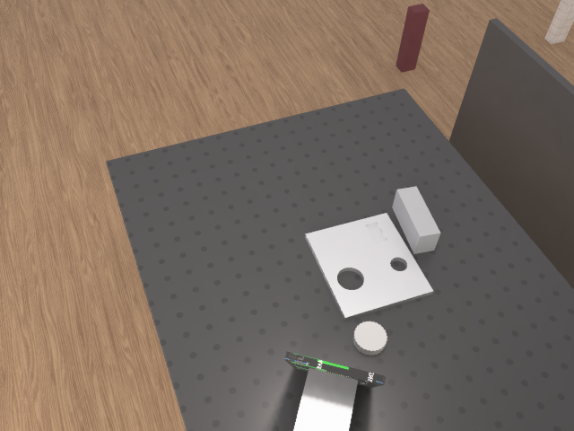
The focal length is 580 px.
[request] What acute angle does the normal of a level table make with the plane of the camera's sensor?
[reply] 50°
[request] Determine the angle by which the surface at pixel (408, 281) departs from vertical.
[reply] 90°
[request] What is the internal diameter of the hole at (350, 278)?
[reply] 46 mm
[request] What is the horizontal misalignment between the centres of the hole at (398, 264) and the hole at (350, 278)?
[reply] 92 mm
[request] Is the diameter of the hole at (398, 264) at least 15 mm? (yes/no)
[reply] Yes
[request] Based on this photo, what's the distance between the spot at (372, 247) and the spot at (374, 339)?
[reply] 185 mm
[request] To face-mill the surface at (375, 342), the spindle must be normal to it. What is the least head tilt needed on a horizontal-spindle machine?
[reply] 90°
